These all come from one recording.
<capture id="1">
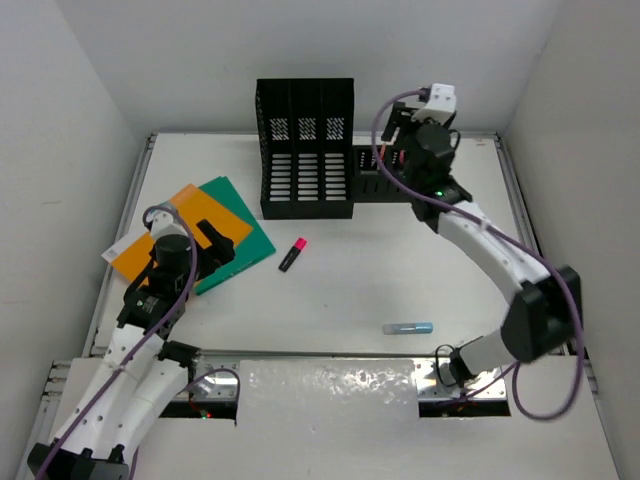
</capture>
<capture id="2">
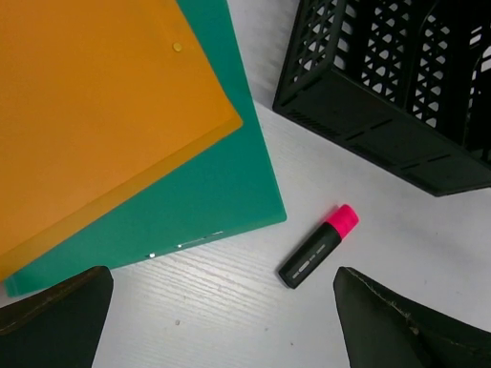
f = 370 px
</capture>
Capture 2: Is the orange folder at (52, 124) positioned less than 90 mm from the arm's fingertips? nope
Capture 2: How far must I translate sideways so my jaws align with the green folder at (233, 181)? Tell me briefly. Approximately 4 mm right.
